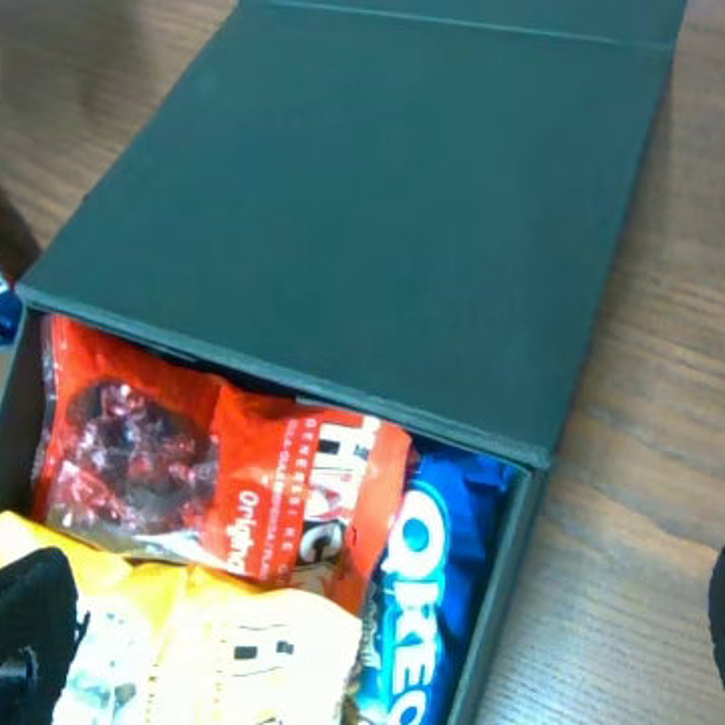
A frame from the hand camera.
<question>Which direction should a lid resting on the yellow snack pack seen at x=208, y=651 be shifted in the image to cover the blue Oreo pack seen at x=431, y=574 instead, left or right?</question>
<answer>right</answer>
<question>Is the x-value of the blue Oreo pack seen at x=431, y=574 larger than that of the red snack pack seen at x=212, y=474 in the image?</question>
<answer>yes</answer>
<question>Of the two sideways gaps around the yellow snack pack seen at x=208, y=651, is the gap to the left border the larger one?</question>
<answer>no</answer>
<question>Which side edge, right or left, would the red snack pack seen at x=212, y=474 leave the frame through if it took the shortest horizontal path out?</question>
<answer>left</answer>
